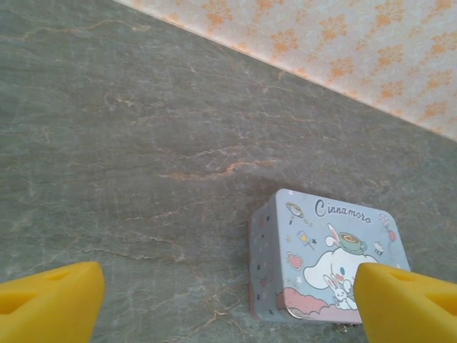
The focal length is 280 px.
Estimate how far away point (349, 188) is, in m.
0.467
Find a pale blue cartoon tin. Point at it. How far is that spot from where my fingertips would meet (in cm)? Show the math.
Where the fingertips would meet: pixel (228, 276), depth ≈ 9.4 cm
Pale blue cartoon tin: pixel (310, 241), depth ≈ 28.8 cm
Ahead = object depth - fingertip depth = 28.8 - 9.4 = 19.4 cm
Right of the fingertips ≈ 8.6 cm
Down from the fingertips ≈ 3.6 cm
Distance = √(ahead² + right² + down²) = √(19.4² + 8.6² + 3.6²) = 21.5 cm
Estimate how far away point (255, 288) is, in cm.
30.0
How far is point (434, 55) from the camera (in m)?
0.567
